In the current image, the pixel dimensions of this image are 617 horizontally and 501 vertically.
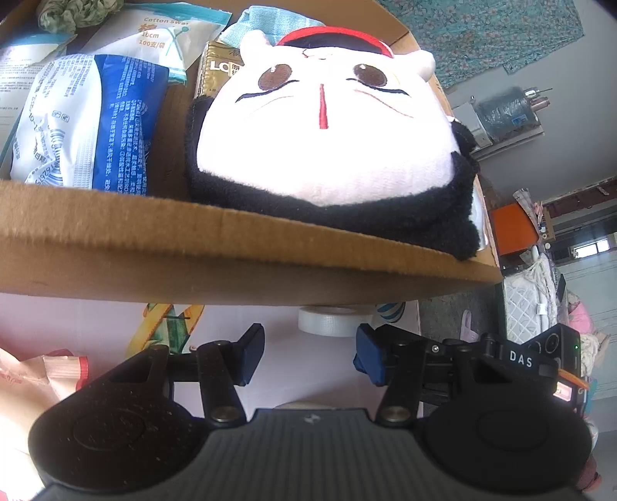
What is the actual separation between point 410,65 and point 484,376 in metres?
0.18

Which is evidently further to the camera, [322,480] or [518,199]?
[518,199]

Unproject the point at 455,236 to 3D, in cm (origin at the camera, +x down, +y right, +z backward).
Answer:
(-1.2, 6.8, -12.1)

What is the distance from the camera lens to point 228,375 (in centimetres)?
7.5

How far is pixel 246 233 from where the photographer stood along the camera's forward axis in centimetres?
7.2

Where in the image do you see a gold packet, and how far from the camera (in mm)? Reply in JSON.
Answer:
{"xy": [219, 73], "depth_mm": 160}

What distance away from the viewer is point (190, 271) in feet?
0.26

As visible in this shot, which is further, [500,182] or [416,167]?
[500,182]

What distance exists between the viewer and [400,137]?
103 millimetres

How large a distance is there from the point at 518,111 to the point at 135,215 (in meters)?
2.02

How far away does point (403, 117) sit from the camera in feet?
0.34

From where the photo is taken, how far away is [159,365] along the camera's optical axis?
0.07 metres

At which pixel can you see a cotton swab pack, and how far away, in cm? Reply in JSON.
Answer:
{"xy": [162, 34], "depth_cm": 13.3}

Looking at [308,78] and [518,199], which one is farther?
[518,199]

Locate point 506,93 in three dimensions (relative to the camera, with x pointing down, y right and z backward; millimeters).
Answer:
(-1075, 1265, -1281)

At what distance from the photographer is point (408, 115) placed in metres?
0.11

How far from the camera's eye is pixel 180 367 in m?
0.08

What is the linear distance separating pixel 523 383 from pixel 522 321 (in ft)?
4.92

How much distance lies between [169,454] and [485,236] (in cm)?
21.3

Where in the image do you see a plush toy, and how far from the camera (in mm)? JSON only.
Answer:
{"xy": [328, 142], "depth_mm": 99}

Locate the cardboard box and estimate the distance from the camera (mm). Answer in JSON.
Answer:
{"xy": [246, 265], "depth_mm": 77}
